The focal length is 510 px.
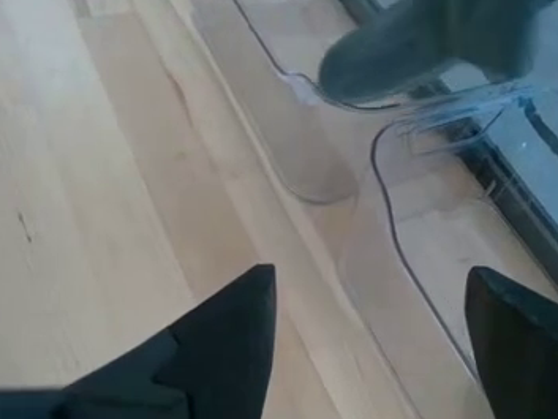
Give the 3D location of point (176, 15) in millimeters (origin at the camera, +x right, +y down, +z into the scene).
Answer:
(-85, -163, 442)

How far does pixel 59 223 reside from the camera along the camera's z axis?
0.318 m

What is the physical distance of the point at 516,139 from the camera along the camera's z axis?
39.4cm

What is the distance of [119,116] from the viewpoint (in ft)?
1.220

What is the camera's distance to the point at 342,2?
493mm

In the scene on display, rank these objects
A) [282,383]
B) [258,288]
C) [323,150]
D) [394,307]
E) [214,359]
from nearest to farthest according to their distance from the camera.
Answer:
[214,359] → [258,288] → [282,383] → [394,307] → [323,150]

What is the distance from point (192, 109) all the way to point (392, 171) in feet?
0.515

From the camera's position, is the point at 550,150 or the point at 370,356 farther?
the point at 550,150

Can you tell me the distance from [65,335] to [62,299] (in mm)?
21

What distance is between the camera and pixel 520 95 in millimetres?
311

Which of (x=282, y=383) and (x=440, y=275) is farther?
(x=440, y=275)

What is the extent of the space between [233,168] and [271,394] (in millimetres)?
155

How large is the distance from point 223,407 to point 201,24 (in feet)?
1.368

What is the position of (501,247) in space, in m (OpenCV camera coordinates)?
(0.164, 0.028, 0.364)

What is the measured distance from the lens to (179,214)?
33.6 centimetres

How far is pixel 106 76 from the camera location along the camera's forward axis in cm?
38.9

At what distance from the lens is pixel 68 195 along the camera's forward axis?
330 mm

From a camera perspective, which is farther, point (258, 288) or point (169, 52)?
point (169, 52)

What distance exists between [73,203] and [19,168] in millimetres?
42

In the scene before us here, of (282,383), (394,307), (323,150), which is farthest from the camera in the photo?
(323,150)

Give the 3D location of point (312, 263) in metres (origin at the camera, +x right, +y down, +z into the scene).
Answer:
(0.022, 0.035, 0.332)

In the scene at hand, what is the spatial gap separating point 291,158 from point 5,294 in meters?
0.198

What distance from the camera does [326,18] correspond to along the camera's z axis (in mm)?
478
